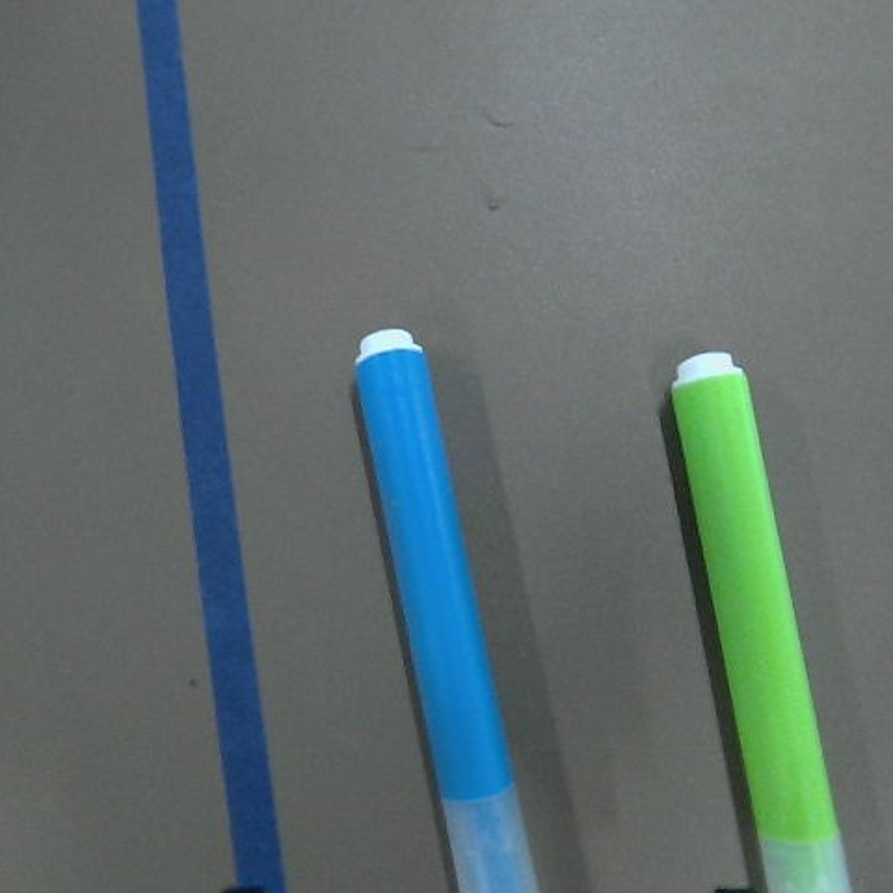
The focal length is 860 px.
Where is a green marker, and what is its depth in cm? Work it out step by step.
Pixel: (711, 391)
Opposite edges: (719, 634), (794, 619)
Size in pixels = √((794 − 719)² + (634 − 619)²) = 76 px
Real size ≈ 1.5 cm
Depth = focal length × real size / size in pixels = 860 × 1.5 / 76 = 17.0 cm
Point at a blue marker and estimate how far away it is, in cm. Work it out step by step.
Pixel: (488, 838)
Opposite edges: (406, 622), (476, 607)
Size in pixels = √((476 − 406)² + (622 − 607)²) = 72 px
Real size ≈ 1.4 cm
Depth = focal length × real size / size in pixels = 860 × 1.4 / 72 = 16.7 cm
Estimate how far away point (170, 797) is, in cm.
18.3
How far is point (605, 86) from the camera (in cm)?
20.4
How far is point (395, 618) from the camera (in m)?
0.19
